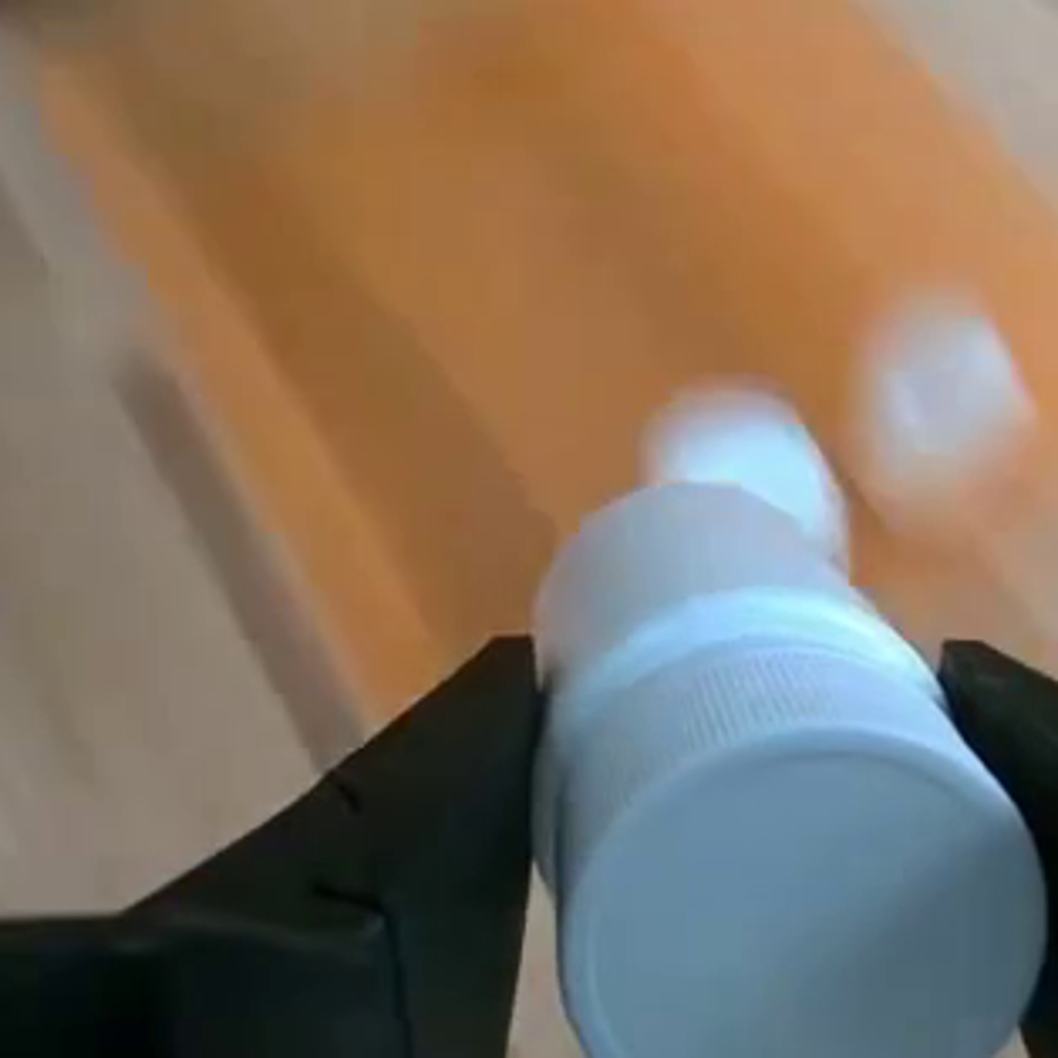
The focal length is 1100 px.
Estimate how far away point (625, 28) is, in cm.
35.5
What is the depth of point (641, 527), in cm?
11.9
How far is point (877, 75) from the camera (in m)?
0.339
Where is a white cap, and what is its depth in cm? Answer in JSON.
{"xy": [786, 857], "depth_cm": 7.3}
